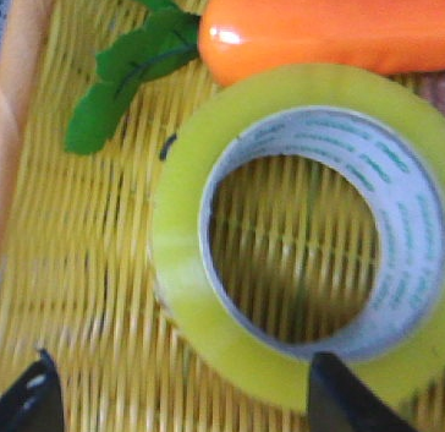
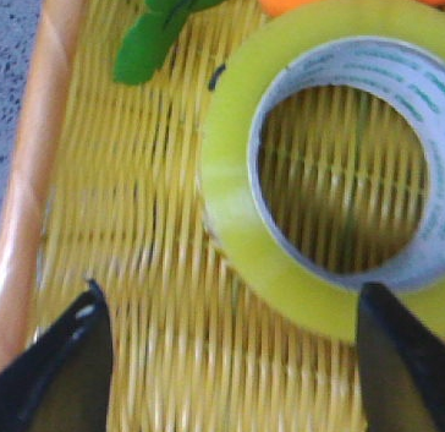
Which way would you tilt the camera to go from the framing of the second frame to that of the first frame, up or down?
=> up
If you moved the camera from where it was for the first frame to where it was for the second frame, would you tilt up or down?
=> down
